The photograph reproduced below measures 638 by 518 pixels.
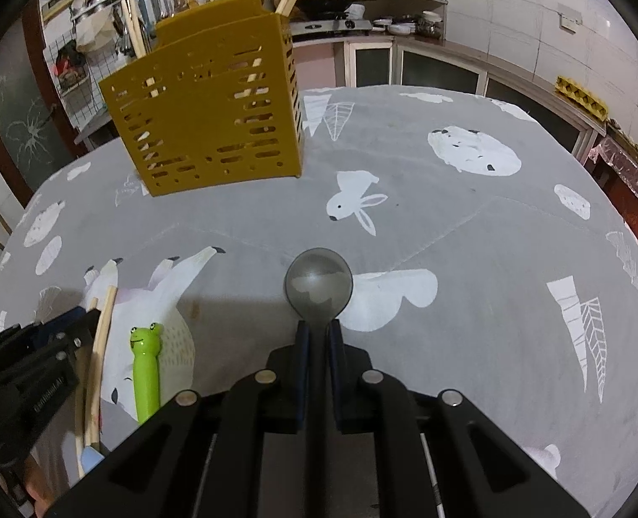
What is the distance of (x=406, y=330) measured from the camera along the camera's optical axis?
12.1cm

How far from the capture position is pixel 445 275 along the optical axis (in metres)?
0.137

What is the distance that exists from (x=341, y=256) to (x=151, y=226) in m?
0.159

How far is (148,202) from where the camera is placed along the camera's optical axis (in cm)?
20.4

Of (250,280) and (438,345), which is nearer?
(438,345)

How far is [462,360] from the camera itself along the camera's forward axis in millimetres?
108

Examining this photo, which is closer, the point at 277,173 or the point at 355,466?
the point at 355,466

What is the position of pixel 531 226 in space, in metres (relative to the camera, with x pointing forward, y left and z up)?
(0.152, -0.168, 0.026)

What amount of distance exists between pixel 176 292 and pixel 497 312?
0.193m

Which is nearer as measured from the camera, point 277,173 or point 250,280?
point 250,280

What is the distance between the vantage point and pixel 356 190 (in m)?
0.182

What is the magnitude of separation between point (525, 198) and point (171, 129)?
0.989 ft

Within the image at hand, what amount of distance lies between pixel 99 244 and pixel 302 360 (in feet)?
0.758

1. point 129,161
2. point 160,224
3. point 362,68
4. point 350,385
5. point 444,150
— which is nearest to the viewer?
point 350,385

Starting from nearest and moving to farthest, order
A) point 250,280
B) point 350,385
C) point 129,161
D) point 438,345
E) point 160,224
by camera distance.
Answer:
point 350,385 → point 438,345 → point 250,280 → point 160,224 → point 129,161

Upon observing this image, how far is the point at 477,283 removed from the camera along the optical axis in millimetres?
131

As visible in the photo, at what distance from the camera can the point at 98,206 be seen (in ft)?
0.704

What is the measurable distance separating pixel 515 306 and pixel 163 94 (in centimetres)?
27.3

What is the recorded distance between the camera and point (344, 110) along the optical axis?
262mm

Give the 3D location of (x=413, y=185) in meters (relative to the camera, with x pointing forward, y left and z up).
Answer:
(0.182, -0.071, 0.056)

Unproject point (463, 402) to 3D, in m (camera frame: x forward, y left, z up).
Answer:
(0.058, -0.042, -0.042)

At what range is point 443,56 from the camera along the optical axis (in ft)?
2.634

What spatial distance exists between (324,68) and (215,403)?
4.362 feet
